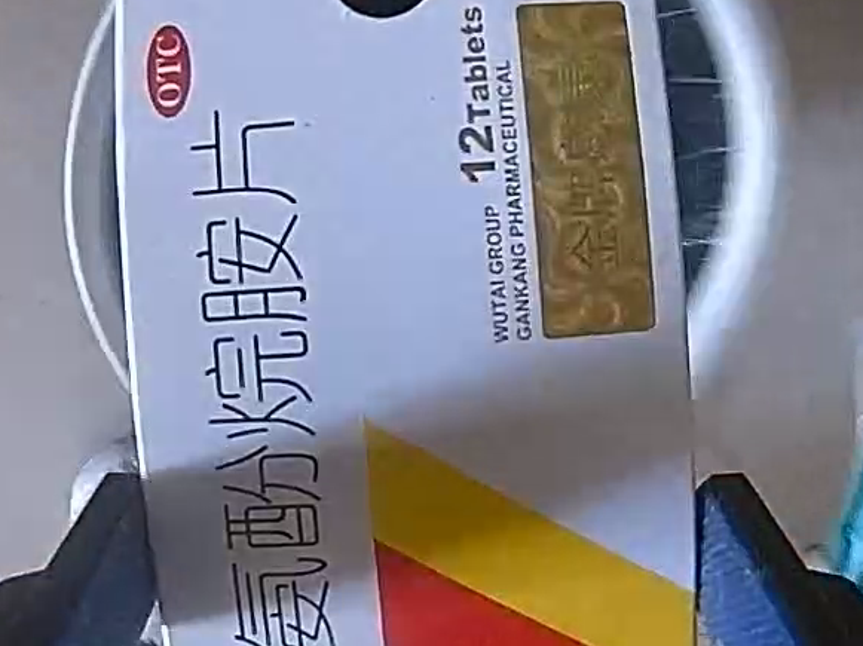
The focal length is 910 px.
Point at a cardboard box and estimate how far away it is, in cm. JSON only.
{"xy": [400, 244], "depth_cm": 11.3}
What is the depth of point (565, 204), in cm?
11.4
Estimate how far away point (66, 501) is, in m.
0.582
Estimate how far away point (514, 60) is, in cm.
11.5
